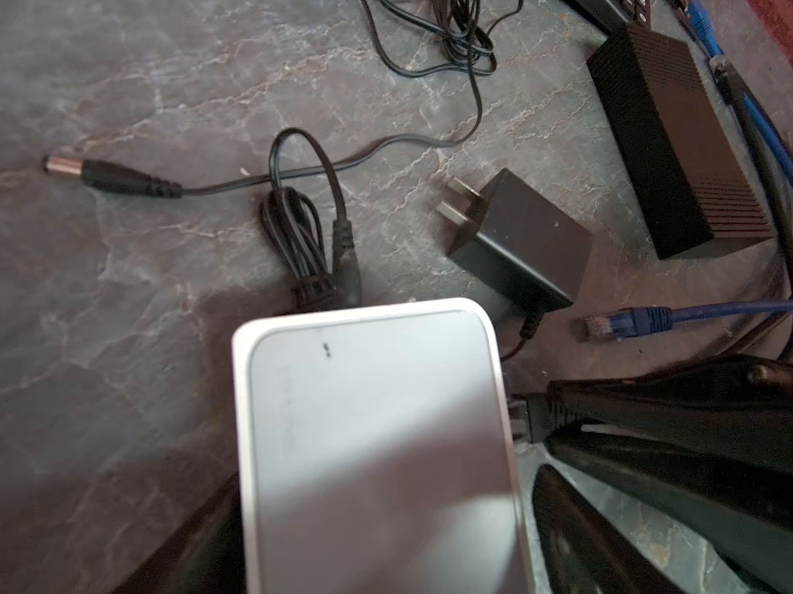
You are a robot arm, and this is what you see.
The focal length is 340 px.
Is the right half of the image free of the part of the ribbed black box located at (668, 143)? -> no
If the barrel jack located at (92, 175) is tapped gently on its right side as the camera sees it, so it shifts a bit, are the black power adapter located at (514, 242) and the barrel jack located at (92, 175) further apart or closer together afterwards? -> further apart
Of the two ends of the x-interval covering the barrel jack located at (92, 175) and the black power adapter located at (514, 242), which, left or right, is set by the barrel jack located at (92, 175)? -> left
